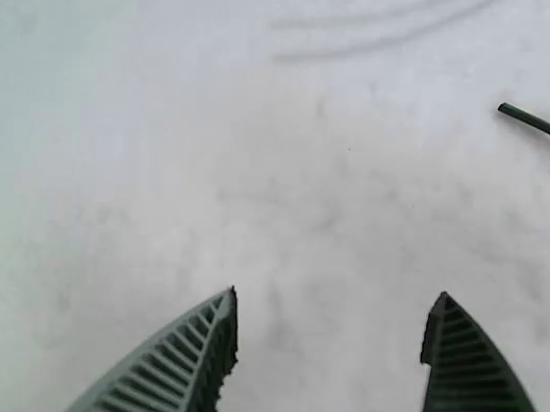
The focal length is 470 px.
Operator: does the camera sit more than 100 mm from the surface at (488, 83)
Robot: Yes
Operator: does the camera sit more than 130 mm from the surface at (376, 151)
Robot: Yes
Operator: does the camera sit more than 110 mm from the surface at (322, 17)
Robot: Yes
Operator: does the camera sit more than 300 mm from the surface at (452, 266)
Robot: No
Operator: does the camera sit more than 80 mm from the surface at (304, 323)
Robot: Yes
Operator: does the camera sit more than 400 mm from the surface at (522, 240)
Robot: No
